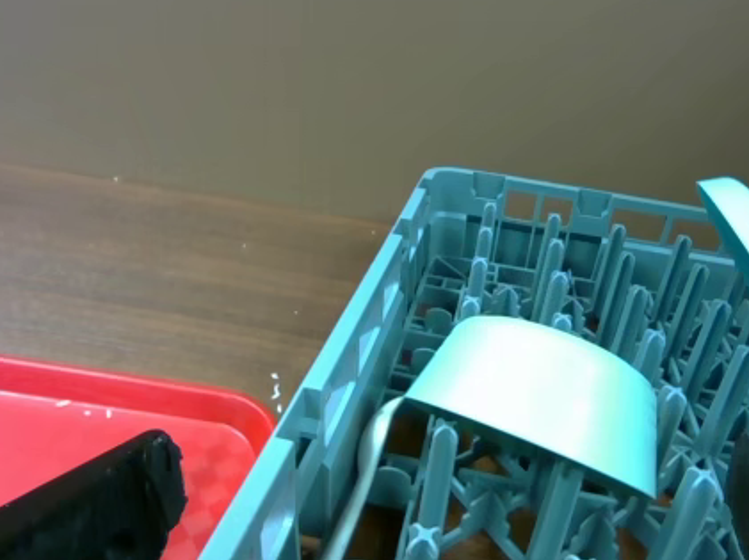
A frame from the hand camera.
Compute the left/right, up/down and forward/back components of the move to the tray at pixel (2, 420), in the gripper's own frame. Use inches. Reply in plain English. It's 9.9in left, 5.8in down and 6.9in forward.
